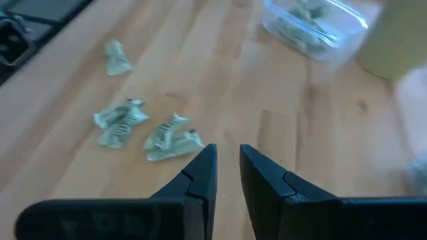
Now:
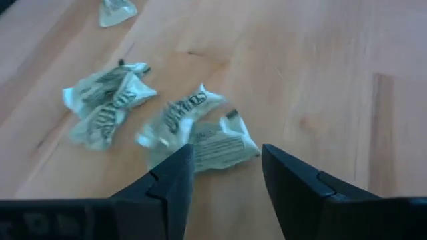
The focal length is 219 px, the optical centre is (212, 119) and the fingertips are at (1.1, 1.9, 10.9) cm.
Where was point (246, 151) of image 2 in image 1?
[197, 147]
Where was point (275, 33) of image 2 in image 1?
[215, 84]
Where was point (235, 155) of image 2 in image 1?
[192, 149]
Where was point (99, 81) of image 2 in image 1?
[115, 110]
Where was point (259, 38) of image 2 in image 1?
[206, 87]
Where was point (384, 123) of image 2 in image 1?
[265, 134]
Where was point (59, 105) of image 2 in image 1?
[85, 123]
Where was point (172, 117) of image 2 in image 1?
[160, 131]
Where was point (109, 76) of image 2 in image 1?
[120, 107]
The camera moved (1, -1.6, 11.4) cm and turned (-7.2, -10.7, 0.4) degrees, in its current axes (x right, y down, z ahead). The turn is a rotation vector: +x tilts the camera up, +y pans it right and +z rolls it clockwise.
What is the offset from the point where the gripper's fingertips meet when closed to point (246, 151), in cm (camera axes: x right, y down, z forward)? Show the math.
Same point in image 1: (197, 147)
Lens distortion: small
Corrected for the turn = (197, 147) rotated by (7.2, 10.7, -0.4) degrees = (238, 119)
Parallax in y = 119 − 151 = -32 px
Pixels from centre = 119 − 119 = 0 px
Depth = (focal length × move down − pixels from centre × move ahead) ÷ parallax = (219 × (-1.6) − 0 × 11.4) ÷ (-32) = (-350.4 − 0) ÷ (-32) = -350.4 ÷ (-32) = 10.9 cm
Right of the camera = (x − centre x) × depth ÷ focal length = (246 − 212) × 10.9 ÷ 219 = 1.7 cm
Down from the camera = (y − centre y) × depth ÷ focal length = (151 − 119) × 10.9 ÷ 219 = 1.6 cm
Offset = (right, down, depth) − fingertips = (1.7, 1.6, 10.9) − (1.1, 1.9, 10.9) = (0.6, -0.3, 0.0) cm
Would closing now pinch that exact spot? yes
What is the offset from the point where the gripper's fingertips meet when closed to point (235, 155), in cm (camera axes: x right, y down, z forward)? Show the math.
Same point in image 1: (192, 149)
Lens distortion: small
Corrected for the turn = (192, 149) rotated by (7.2, 10.7, -0.4) degrees = (233, 121)
Parallax in y = 121 − 155 = -34 px
Pixels from centre = 121 − 119 = 2 px
Depth = (focal length × move down − pixels from centre × move ahead) ÷ parallax = (219 × (-1.6) − 2 × 11.4) ÷ (-34) = (-350.4 − 22.8) ÷ (-34) = -373.2 ÷ (-34) = 11.0 cm
Right of the camera = (x − centre x) × depth ÷ focal length = (235 − 212) × 11.0 ÷ 219 = 1.2 cm
Down from the camera = (y − centre y) × depth ÷ focal length = (155 − 119) × 11.0 ÷ 219 = 1.8 cm
Offset = (right, down, depth) − fingertips = (1.2, 1.8, 11.0) − (1.1, 1.9, 10.9) = (0.1, -0.1, 0.1) cm
Would closing now pinch that exact spot? yes
